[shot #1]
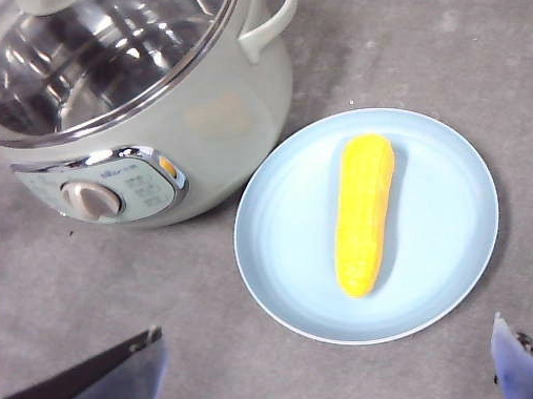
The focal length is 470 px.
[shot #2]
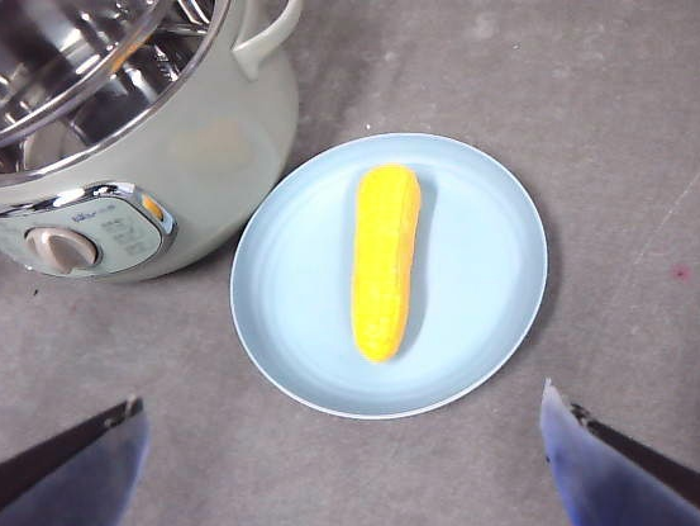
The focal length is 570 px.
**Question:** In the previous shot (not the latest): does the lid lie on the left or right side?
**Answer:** Left.

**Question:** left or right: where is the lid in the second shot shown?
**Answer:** Left.

